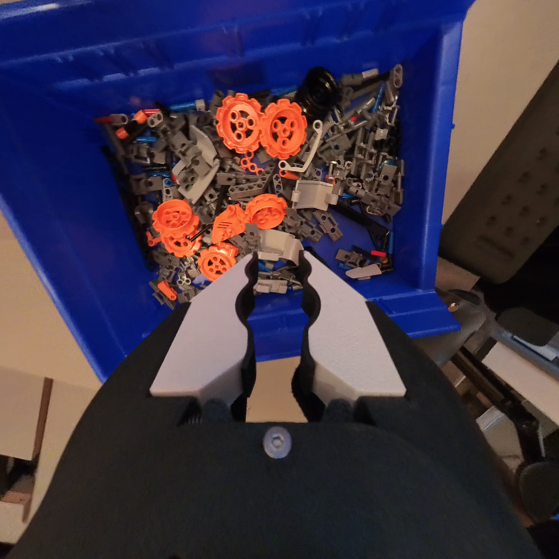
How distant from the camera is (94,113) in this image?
18.9 cm

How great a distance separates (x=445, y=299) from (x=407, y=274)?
0.067m

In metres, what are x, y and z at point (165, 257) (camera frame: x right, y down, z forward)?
(-0.115, -0.022, 0.238)

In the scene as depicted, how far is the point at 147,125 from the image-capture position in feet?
0.654

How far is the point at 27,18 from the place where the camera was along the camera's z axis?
0.346ft

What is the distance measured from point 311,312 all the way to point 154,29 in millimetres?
165

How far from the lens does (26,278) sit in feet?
0.823

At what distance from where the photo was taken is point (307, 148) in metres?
0.212

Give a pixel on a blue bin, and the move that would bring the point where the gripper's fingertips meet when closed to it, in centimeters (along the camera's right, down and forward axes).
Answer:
[75, 187], offset (-14.9, -5.2, 1.9)

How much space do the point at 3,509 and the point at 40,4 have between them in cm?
142.1

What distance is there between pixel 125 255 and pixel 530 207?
39.1cm

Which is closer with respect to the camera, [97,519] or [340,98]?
[97,519]

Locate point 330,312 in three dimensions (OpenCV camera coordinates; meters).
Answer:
(0.019, 0.013, 0.088)

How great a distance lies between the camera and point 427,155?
0.185 metres

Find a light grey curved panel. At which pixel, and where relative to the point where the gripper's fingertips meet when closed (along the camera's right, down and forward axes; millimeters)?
(277, 243), offset (-3, -21, 85)

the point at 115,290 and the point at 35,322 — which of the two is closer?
the point at 115,290

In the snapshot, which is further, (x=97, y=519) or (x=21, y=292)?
(x=21, y=292)

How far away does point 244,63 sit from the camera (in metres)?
0.160

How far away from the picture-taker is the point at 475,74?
8.09 inches
